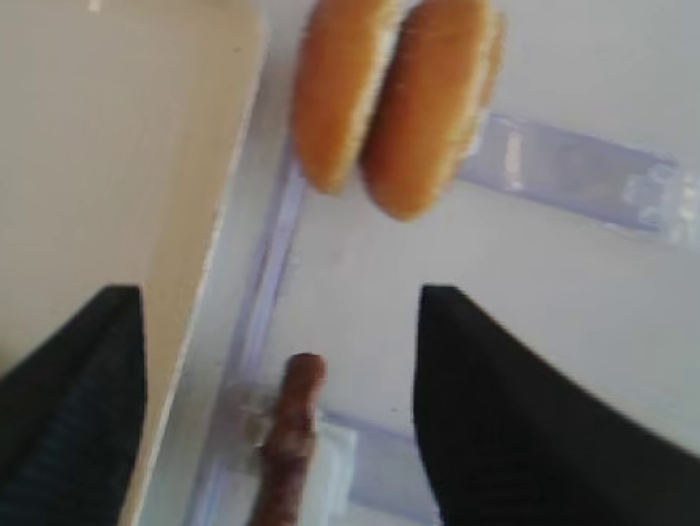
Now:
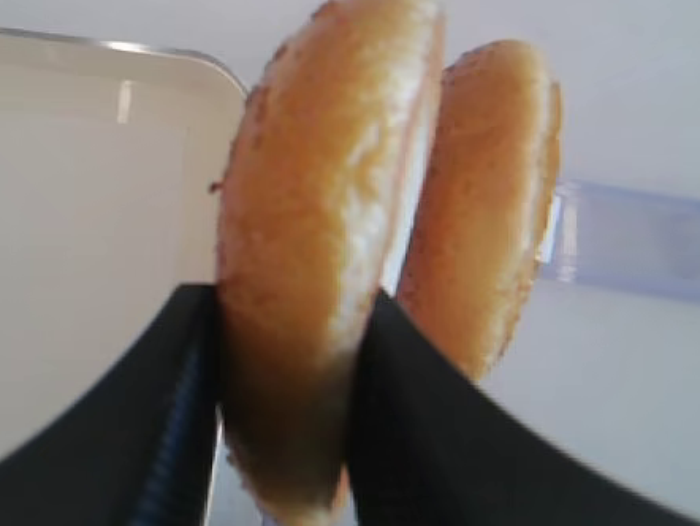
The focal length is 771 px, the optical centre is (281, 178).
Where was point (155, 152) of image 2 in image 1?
[184, 49]
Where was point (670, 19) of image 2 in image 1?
[582, 3]
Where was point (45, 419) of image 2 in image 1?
[64, 248]
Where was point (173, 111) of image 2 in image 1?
[202, 19]
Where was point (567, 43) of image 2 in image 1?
[507, 10]
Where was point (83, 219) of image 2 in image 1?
[117, 94]
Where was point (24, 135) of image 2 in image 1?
[78, 21]
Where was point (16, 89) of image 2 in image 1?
out of view
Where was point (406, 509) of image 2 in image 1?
on the gripper
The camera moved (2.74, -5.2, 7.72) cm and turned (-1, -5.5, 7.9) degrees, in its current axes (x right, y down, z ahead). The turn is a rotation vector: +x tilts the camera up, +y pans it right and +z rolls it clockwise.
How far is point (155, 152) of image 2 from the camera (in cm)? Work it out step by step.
In image 1: (184, 49)
Lens distortion: small
Without the rotation = (184, 49) rotated by (1, 5.5, -7.9) degrees = (241, 46)
Parallax in y = 46 - 152 = -106 px
Pixels from centre = 46 - 178 = -132 px
Depth = (focal length * move down - pixels from centre * move ahead) / parallax = (771 * (-5.2) - (-132) * 7.72) / (-106) = (-4009.2 - (-1019.04)) / (-106) = -2990.16 / (-106) = 28.2 cm
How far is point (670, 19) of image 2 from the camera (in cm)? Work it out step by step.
In image 1: (582, 3)
Lens distortion: small
Without the rotation = (582, 3) rotated by (1, 5.5, -7.9) degrees = (643, -66)
Parallax in y = -66 - 19 = -85 px
Pixels from centre = -66 - 178 = -244 px
Depth = (focal length * move down - pixels from centre * move ahead) / parallax = (771 * (-5.2) - (-244) * 7.72) / (-85) = (-4009.2 - (-1883.68)) / (-85) = -2125.52 / (-85) = 25.0 cm
